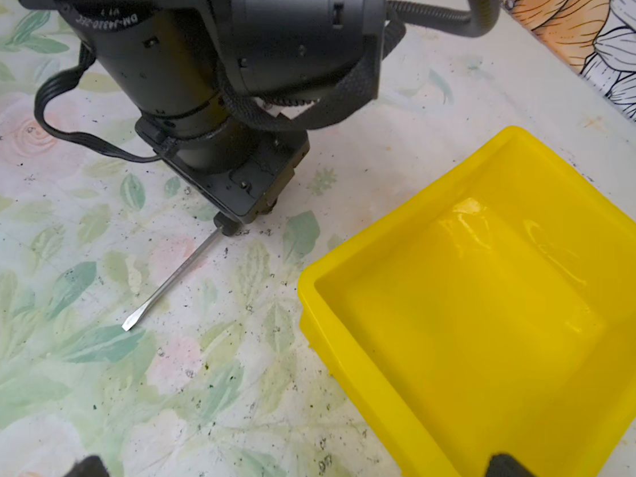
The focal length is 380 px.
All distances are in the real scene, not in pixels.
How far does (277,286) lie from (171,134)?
146mm

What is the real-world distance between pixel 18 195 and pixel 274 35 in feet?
0.94

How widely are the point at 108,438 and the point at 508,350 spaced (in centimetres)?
29.7

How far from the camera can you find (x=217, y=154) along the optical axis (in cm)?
21.0

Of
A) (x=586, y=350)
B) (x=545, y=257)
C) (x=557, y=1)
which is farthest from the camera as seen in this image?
(x=557, y=1)

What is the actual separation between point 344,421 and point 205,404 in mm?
97

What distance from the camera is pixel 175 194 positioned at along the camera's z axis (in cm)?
32.6

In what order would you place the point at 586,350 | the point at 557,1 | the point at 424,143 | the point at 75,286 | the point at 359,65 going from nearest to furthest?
the point at 359,65 < the point at 75,286 < the point at 586,350 < the point at 424,143 < the point at 557,1

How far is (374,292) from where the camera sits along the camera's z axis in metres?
0.31

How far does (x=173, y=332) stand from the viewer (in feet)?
0.89

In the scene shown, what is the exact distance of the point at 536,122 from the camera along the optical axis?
46.0 cm

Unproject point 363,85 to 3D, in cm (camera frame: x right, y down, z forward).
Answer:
(1.5, -5.0, 13.9)

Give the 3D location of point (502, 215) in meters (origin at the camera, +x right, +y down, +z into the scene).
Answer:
(0.170, -0.019, 0.366)

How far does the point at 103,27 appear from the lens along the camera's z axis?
0.432 ft

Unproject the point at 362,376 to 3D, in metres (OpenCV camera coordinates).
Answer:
(0.023, 0.071, 0.206)

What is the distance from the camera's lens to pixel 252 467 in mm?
240

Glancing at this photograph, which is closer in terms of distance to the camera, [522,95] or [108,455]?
[108,455]

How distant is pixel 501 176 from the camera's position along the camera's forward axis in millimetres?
347

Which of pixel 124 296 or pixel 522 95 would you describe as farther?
pixel 522 95

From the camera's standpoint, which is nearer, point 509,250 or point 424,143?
point 509,250

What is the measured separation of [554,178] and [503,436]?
18.9cm

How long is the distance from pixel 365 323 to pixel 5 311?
0.26m

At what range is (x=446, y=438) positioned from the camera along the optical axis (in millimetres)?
268
